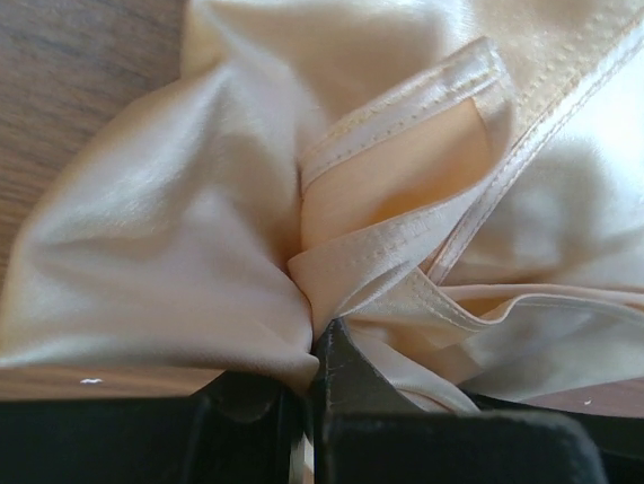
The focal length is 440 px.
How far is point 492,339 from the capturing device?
0.162 meters

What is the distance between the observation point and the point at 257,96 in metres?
0.100

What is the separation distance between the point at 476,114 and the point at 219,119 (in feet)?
0.207

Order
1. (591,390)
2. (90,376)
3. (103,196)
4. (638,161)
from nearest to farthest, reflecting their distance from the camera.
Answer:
1. (103,196)
2. (638,161)
3. (90,376)
4. (591,390)

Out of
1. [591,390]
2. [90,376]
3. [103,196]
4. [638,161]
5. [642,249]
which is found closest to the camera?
[103,196]

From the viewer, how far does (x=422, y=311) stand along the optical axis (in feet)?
0.462

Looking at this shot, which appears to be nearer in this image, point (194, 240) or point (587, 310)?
point (194, 240)

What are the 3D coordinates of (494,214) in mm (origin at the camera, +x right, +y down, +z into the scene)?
(52, -8, 131)

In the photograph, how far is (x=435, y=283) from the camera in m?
0.145

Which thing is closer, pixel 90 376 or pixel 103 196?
pixel 103 196

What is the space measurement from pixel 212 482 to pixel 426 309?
0.359 feet

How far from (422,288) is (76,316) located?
9.2cm

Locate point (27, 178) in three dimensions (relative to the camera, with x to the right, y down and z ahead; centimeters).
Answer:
(-8.2, -1.8, 12.5)

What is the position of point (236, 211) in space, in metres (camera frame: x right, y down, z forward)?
(-0.021, -0.007, 0.109)

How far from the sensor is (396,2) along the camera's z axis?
9.5cm

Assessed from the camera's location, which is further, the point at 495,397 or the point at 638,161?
the point at 495,397

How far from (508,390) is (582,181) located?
0.359 feet

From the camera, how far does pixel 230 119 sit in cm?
10.0

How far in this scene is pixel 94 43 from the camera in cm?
10.3

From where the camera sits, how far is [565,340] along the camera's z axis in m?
0.172

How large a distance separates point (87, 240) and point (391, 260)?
7.0cm

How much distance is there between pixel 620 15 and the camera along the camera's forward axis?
10.0cm

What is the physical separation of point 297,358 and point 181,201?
0.148 ft
